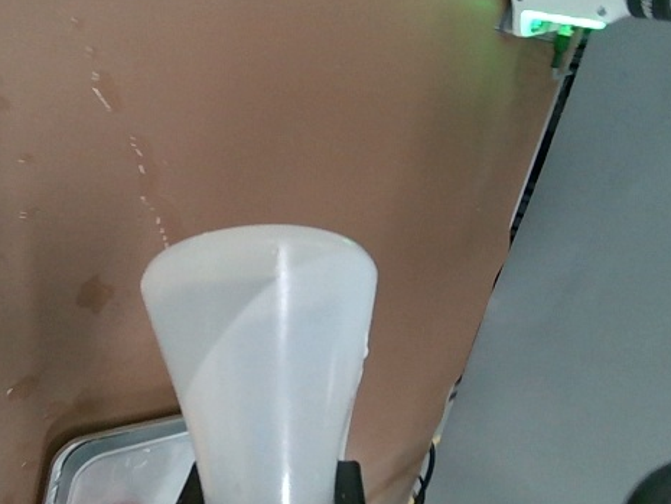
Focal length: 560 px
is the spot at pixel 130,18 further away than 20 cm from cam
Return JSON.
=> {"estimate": true}
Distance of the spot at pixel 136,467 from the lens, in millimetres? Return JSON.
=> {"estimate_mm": 414}
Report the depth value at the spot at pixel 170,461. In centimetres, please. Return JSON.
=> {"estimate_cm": 44.1}
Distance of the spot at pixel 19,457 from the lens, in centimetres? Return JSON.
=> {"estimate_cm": 38.1}
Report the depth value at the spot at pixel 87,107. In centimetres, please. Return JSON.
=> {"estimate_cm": 31.8}
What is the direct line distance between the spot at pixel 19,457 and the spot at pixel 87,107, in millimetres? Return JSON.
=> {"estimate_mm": 253}
